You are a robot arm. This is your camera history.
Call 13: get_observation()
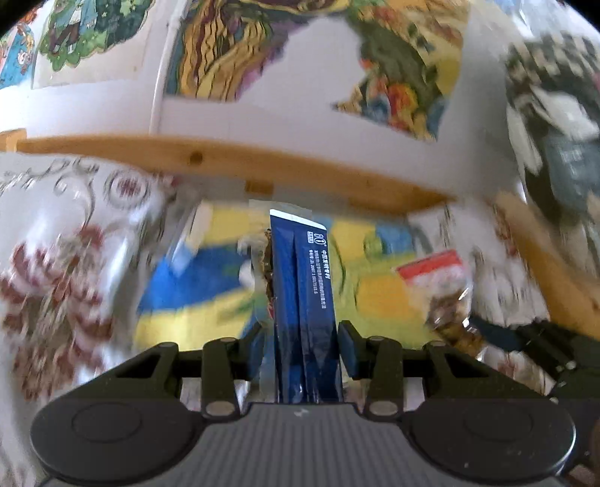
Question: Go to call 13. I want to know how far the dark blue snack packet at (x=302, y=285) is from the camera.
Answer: roughly 15.2 cm

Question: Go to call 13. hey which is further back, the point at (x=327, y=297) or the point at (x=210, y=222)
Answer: the point at (x=210, y=222)

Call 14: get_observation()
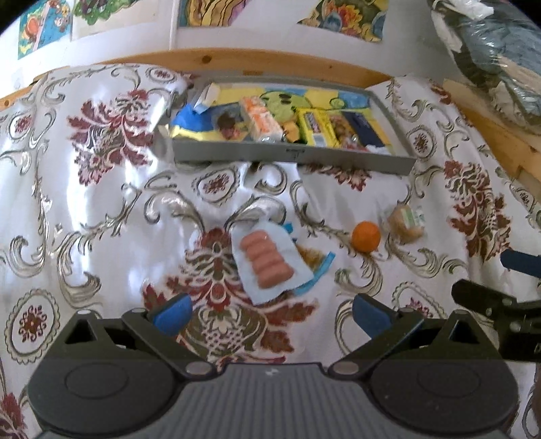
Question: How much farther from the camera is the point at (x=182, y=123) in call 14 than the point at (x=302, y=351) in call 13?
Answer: 19.7 cm

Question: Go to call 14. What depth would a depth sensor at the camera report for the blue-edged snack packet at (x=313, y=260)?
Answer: roughly 26.8 cm

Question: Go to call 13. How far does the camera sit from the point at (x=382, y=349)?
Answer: roughly 9.3 cm

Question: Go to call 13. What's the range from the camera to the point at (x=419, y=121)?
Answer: roughly 47.6 cm

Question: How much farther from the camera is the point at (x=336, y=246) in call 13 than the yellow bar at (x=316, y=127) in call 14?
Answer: 5.8 cm

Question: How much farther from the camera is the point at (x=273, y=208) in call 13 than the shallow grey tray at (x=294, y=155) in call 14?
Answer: 8.8 cm

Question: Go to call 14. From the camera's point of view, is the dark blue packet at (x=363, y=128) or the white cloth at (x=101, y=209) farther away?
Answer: the dark blue packet

